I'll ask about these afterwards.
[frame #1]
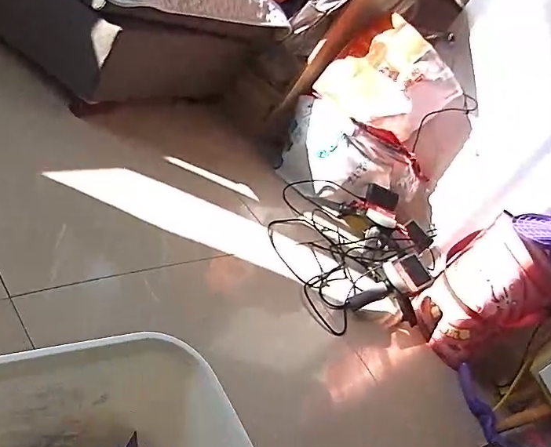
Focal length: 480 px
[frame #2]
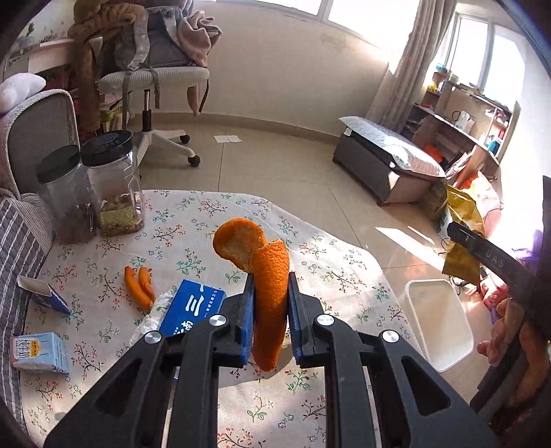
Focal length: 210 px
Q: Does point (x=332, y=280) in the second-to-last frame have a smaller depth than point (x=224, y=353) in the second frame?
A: Nope.
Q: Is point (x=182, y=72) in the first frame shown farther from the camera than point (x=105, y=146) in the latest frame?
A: Yep.
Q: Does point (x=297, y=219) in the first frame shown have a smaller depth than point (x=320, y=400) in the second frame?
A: Nope.
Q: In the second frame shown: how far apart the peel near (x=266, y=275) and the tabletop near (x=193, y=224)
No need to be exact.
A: 12 inches.
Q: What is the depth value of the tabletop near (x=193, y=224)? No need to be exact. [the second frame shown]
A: 15 inches.
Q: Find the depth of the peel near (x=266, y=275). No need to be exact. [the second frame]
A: 4 inches.
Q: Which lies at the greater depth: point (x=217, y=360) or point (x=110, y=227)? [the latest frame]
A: Point (x=110, y=227).
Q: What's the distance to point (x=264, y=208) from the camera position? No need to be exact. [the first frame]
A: 44 inches.
